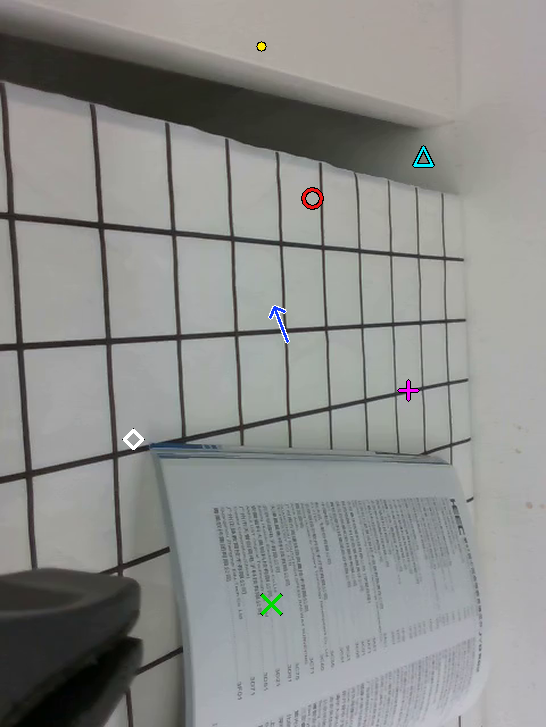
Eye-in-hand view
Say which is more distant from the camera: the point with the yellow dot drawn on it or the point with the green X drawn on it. The point with the yellow dot drawn on it
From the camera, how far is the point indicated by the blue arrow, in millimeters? Roughly 390 mm
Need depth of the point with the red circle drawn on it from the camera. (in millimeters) Roughly 415 mm
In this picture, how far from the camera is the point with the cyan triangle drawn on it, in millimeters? Roughly 565 mm
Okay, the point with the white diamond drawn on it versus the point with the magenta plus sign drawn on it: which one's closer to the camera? The point with the white diamond drawn on it
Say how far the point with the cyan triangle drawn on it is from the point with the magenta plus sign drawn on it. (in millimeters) Roughly 202 mm
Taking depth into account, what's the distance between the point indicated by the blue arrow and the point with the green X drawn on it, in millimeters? Roughly 159 mm
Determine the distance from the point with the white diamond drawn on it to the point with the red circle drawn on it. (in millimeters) Roughly 189 mm
